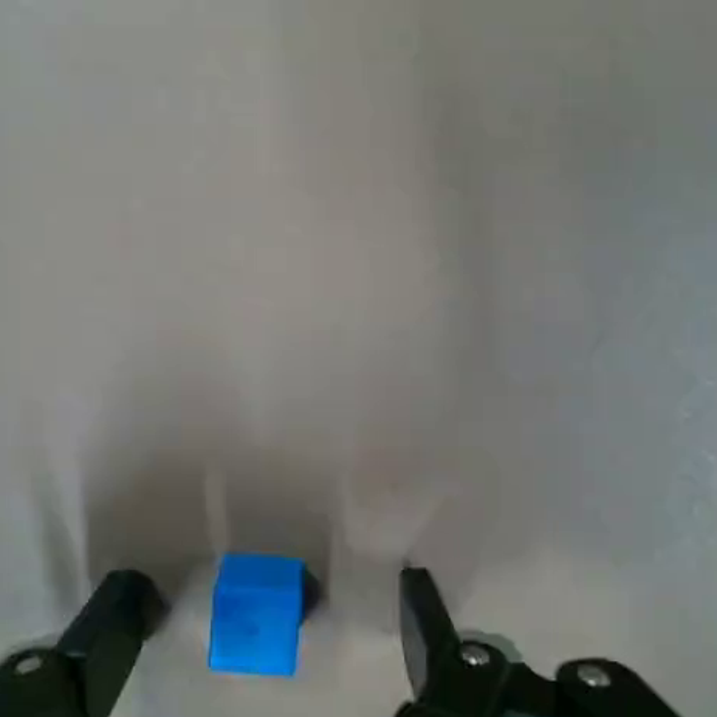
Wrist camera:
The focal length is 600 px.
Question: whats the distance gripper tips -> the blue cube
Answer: Straight-line range from the fingertips to the blue cube: 25 millimetres.

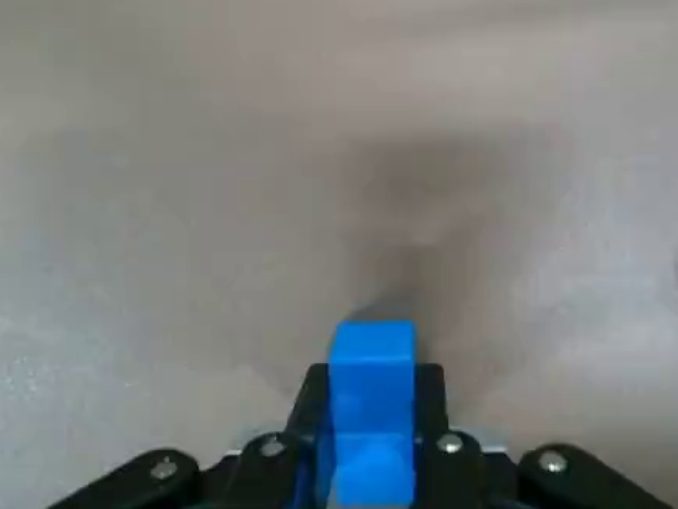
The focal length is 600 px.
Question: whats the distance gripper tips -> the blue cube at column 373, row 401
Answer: Straight-line range from the fingertips to the blue cube at column 373, row 401: 22 millimetres.

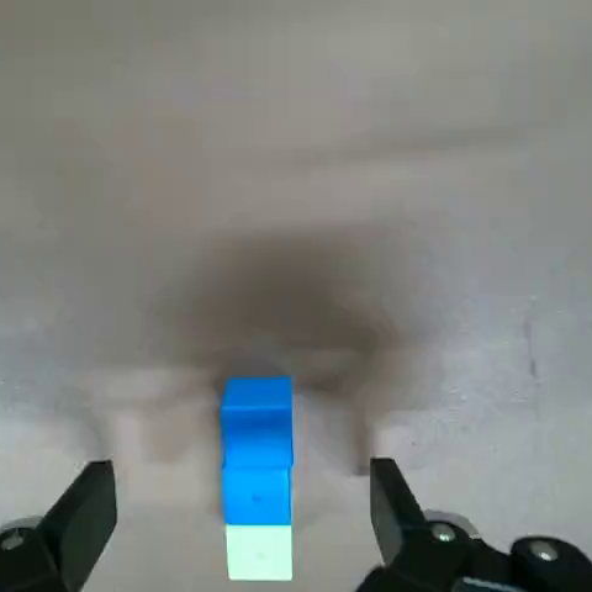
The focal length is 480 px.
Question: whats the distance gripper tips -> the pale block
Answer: Straight-line range from the fingertips to the pale block: 27 millimetres.

